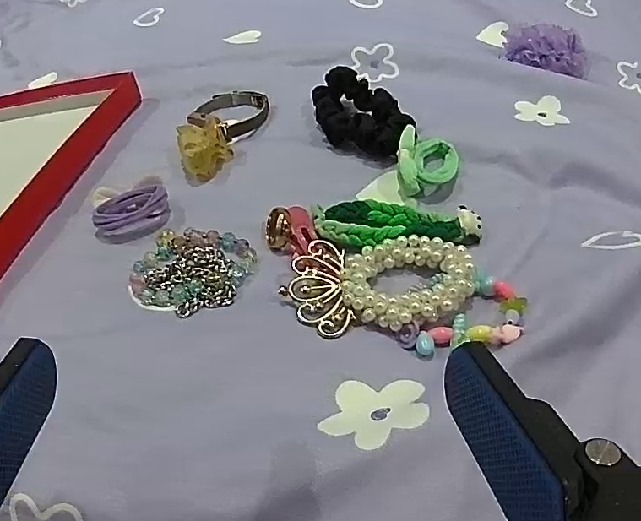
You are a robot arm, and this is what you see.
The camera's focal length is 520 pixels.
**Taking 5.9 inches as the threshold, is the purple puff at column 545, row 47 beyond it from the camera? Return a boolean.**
true

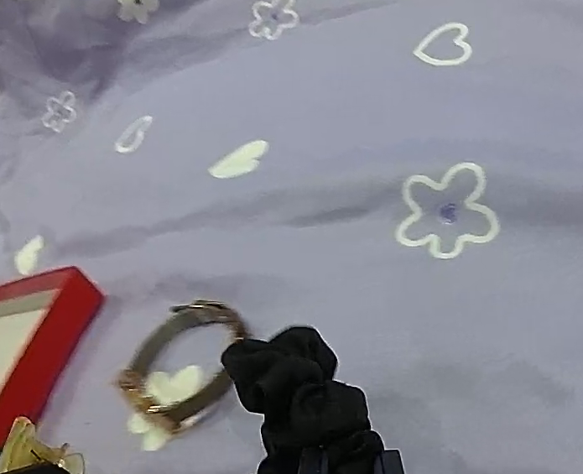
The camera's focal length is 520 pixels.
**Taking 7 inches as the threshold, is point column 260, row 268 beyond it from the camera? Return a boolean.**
true

